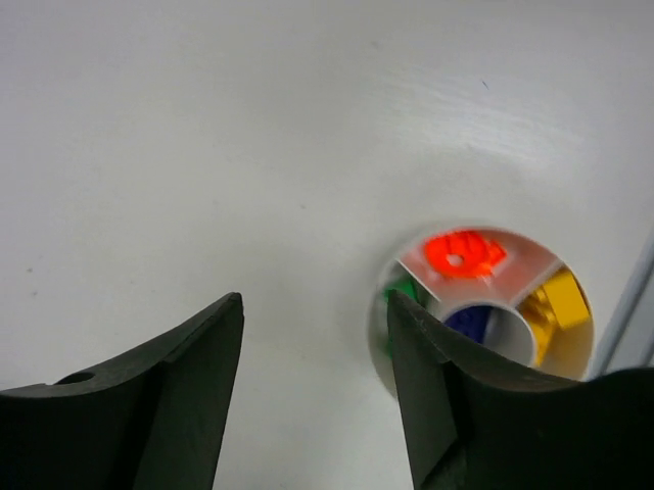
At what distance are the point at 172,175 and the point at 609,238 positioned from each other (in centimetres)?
39.7

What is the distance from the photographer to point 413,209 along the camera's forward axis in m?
0.357

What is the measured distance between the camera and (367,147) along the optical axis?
0.357 metres

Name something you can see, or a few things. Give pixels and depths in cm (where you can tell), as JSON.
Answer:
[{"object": "yellow brick", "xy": [557, 301], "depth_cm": 25.9}, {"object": "orange brick", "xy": [465, 255], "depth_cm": 31.6}, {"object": "green brick", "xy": [405, 285]}]

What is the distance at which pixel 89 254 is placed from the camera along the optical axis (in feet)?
1.404

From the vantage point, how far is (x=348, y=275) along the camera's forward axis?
0.377 metres

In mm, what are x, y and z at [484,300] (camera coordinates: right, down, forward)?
(94, 32, 243)

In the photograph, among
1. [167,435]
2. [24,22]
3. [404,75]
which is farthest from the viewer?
[24,22]

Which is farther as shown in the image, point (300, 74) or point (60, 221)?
point (60, 221)

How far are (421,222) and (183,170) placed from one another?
23.3 cm

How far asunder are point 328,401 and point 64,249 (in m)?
0.325

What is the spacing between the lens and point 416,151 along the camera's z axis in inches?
13.76

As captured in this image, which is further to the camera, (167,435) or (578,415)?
(167,435)

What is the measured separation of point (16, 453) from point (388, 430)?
1.280 ft

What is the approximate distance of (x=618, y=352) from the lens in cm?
36.0

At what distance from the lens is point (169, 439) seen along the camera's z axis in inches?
3.15

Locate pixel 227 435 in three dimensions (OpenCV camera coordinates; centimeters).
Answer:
(-10.9, 20.0, 42.8)

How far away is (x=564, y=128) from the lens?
1.066 feet
